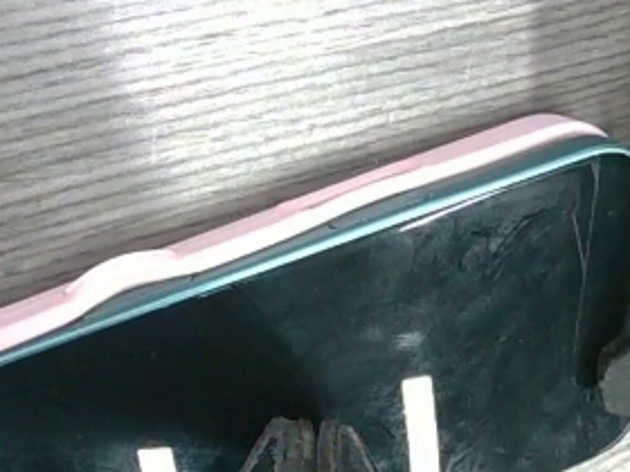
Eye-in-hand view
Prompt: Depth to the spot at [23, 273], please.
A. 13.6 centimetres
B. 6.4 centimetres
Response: A

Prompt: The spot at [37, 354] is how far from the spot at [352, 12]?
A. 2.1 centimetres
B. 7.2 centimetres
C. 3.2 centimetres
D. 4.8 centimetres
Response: B

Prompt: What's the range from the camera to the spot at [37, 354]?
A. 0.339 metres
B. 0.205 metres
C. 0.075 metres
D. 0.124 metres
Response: D

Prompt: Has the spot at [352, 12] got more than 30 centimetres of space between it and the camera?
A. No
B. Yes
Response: A

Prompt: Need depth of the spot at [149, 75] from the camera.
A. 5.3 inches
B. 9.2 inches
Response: A

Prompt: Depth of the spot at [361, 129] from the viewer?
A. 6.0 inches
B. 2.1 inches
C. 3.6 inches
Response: A

